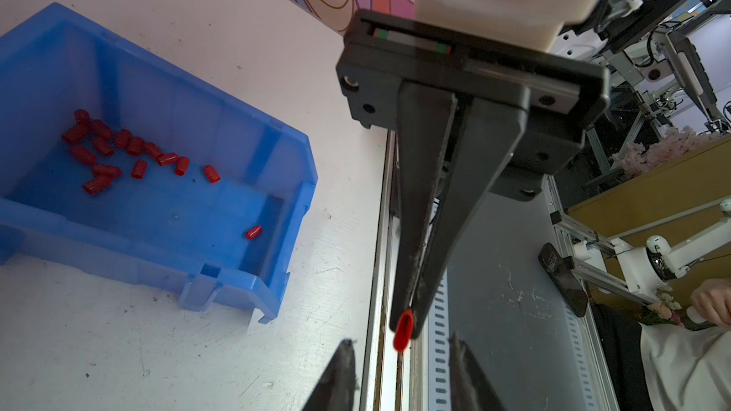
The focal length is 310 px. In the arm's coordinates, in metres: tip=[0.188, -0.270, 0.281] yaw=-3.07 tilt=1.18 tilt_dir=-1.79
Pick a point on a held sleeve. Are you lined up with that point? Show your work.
Held sleeve: pixel (403, 333)
Going straight down, the gripper lands at: (227, 396)
Offset right in the image ≈ 0.004 m
Offset up in the image ≈ 0.008 m
Image right, in the arm's axes = (cos(yaw), sin(yaw)) = (cos(-3.07), sin(-3.07)) = (-0.997, -0.072)
Image up, in the arm's axes = (-sin(yaw), cos(yaw)) = (0.072, -0.997)
Move = offset right × image right + offset up × image up = 0.004 × (-0.997, -0.072) + 0.008 × (0.072, -0.997) = (-0.003, -0.008) m
New position = tip + move = (0.188, -0.270) + (-0.003, -0.008) = (0.185, -0.278) m
Distance to move = √((-0.003)² + (-0.008)²) = 0.009 m
Lined up (within 0.02 m)? 0.009 < 0.02, so yes
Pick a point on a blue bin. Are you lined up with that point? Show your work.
Blue bin: pixel (151, 217)
Going straight down, the gripper lands at: (227, 396)
Offset right in the image ≈ -0.110 m
Offset up in the image ≈ 0.134 m
Image right, in the arm's axes = (cos(yaw), sin(yaw)) = (cos(-3.07), sin(-3.07)) = (-0.997, -0.072)
Image up, in the arm's axes = (-sin(yaw), cos(yaw)) = (0.072, -0.997)
Move = offset right × image right + offset up × image up = -0.110 × (-0.997, -0.072) + 0.134 × (0.072, -0.997) = (0.119, -0.126) m
New position = tip + move = (0.188, -0.270) + (0.119, -0.126) = (0.307, -0.396) m
Distance to move = √(0.119² + (-0.126)²) = 0.173 m
Lined up (within 0.02 m)? 0.173 ≥ 0.02, so no
